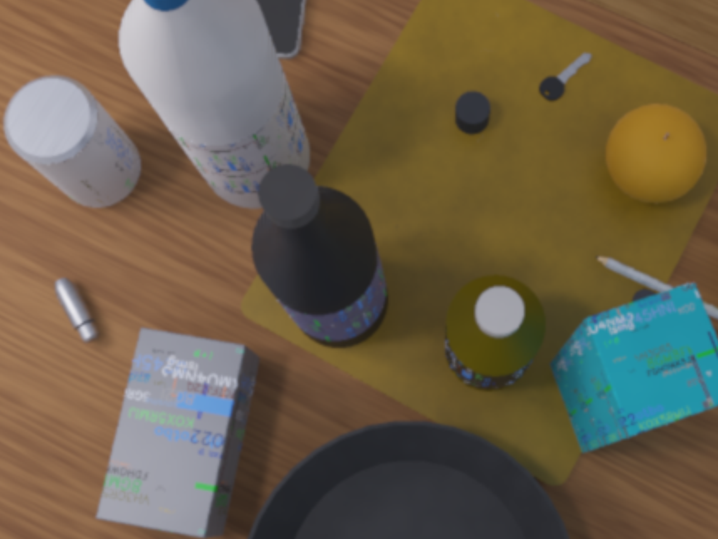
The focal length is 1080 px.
Of the two, the spot at pixel [121, 176] and the bottle at [318, 258], the farther is the spot at pixel [121, 176].
distance from the bottle at [318, 258] to the plug at [76, 310] is roughly 11.8 inches
The spot at pixel [34, 82] has a depth from the camera of 30.5 inches.
From where the picture was taken, the spot at pixel [666, 436] is about 31.9 inches away.
